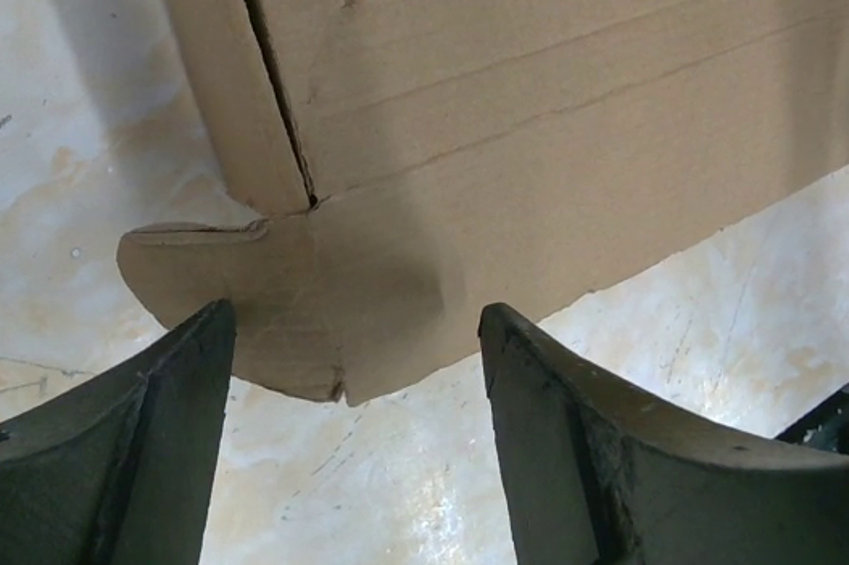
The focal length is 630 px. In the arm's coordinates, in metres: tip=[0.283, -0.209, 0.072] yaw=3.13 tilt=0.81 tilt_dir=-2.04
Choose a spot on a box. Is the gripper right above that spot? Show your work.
Box: at (530, 29)
Spot straight below the gripper: (365, 320)
Offset right in the picture ≈ 0.040 m
Offset up in the picture ≈ 0.067 m
Picture right, in the arm's axes = (cos(yaw), sin(yaw)) = (cos(3.13), sin(3.13)) = (-1.000, 0.012)
Picture up, in the arm's axes = (-sin(yaw), cos(yaw)) = (-0.012, -1.000)
Move = offset right × picture right + offset up × picture up = 0.040 × (-1.000, 0.012) + 0.067 × (-0.012, -1.000) = (-0.041, -0.067) m
New position = tip + move = (0.283, -0.209) + (-0.041, -0.067) = (0.242, -0.276) m
Length of the move = √((-0.041)² + (-0.067)²) = 0.079 m
Lined up (within 0.02 m)? 0.079 ≥ 0.02, so no
